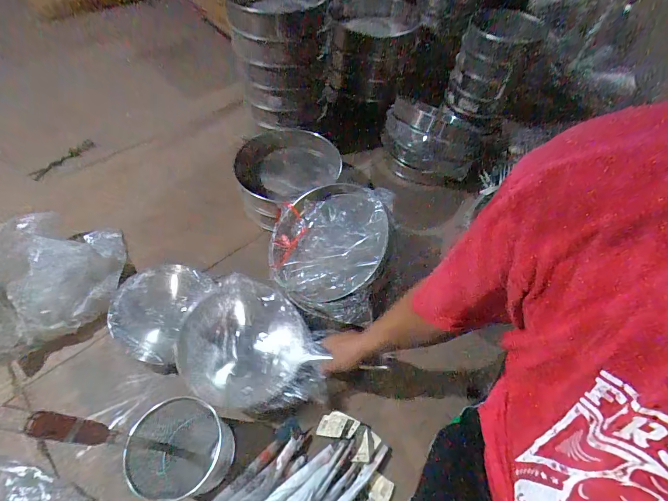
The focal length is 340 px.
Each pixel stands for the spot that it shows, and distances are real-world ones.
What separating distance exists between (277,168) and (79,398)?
2.635 ft

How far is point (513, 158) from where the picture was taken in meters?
1.271

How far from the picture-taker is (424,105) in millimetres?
1226

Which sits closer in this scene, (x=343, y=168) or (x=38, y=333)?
(x=38, y=333)

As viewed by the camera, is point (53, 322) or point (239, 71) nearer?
point (53, 322)

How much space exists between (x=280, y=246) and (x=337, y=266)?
16.6 cm

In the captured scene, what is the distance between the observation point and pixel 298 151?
3.617 ft

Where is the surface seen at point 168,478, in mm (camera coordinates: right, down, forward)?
(-312, 428, 645)

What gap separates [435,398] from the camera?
0.778 metres

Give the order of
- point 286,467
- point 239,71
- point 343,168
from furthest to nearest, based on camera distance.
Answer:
point 343,168 → point 239,71 → point 286,467

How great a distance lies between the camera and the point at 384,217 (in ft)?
2.586

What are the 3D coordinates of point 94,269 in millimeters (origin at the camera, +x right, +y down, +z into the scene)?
(-643, 50, 918)

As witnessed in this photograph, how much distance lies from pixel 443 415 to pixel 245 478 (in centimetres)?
42.5

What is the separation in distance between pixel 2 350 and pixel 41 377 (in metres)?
0.098

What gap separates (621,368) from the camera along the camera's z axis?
0.633 ft

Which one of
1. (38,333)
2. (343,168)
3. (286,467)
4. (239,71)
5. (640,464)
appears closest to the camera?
(640,464)

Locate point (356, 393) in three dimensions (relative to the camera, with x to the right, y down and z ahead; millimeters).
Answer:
(51, 326, 782)

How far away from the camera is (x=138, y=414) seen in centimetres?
73.3

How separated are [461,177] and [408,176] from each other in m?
0.205

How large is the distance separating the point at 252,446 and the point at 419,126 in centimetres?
99.8

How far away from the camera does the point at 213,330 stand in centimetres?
76.8

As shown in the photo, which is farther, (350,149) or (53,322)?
(350,149)

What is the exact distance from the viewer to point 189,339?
2.408ft
